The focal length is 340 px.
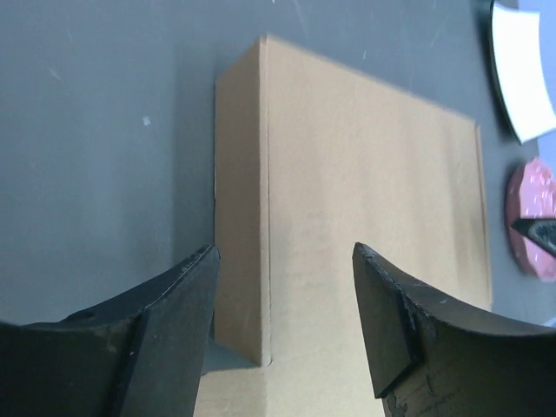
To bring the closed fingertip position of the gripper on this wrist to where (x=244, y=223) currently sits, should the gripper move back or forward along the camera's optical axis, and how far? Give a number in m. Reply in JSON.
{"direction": "forward", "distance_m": 0.047}

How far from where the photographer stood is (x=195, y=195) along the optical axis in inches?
8.86

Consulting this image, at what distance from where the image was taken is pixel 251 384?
17.4 centimetres

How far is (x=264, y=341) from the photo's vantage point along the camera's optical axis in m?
0.17

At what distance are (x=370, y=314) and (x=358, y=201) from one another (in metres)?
0.12

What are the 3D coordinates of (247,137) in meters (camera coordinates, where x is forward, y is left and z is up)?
(0.198, 0.021, 0.042)

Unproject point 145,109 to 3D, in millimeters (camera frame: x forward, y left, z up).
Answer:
(210, 85, 62)

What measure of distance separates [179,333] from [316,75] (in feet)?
0.58

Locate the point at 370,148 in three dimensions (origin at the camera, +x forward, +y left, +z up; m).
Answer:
(0.240, -0.062, 0.043)

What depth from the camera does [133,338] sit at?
6.9cm

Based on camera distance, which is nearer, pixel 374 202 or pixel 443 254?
pixel 374 202

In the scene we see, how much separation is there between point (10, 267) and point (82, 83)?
0.10 metres

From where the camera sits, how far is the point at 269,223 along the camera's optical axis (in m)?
0.18

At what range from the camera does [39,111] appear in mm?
178

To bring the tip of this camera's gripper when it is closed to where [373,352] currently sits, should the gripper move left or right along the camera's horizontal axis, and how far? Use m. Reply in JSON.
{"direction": "right", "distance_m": 0.030}

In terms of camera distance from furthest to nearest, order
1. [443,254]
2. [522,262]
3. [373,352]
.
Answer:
[522,262]
[443,254]
[373,352]

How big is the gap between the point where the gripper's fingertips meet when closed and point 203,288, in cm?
4.0

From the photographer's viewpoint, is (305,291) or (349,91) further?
(349,91)

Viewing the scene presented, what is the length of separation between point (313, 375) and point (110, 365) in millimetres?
154

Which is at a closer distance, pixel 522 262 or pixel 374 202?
pixel 374 202

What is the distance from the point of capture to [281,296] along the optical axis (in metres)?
0.18

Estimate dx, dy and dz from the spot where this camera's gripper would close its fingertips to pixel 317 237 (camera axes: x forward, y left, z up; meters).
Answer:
(0.054, -0.020, 0.002)

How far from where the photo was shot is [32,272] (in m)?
0.17

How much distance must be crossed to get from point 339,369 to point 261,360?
0.184 ft

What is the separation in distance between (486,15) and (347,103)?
481 mm

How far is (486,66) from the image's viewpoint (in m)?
0.52

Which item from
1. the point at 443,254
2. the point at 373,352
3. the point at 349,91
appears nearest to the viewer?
the point at 373,352
